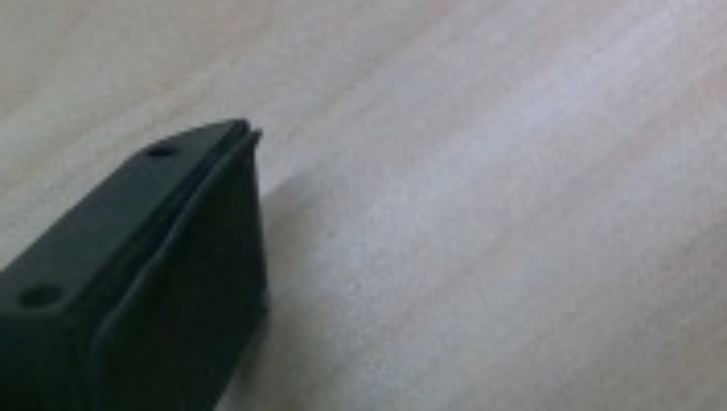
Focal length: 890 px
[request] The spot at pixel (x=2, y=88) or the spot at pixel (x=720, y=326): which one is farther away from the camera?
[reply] the spot at pixel (x=2, y=88)
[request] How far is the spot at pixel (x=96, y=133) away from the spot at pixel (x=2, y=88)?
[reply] 14 mm
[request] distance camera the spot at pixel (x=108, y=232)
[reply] 73 mm
